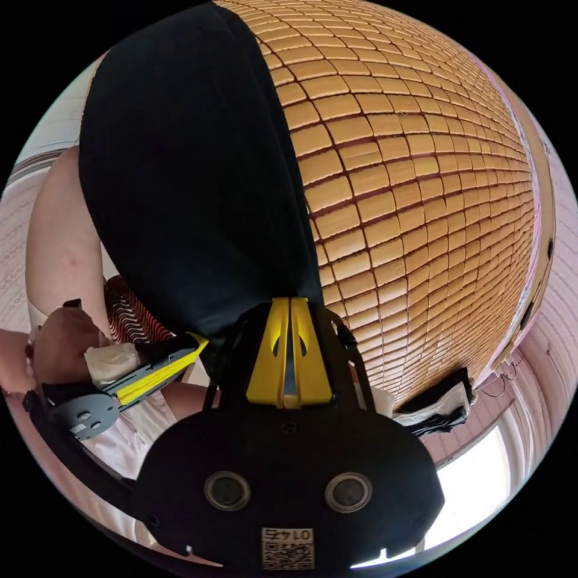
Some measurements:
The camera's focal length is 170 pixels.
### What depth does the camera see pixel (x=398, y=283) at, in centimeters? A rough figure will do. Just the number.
17

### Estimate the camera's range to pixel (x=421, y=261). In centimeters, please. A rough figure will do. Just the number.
16

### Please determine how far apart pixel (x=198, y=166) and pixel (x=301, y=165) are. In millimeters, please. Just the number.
83

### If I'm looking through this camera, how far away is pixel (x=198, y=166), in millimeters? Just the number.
97

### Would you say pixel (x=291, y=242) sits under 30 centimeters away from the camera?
Yes.

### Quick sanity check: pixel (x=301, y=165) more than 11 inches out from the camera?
No.

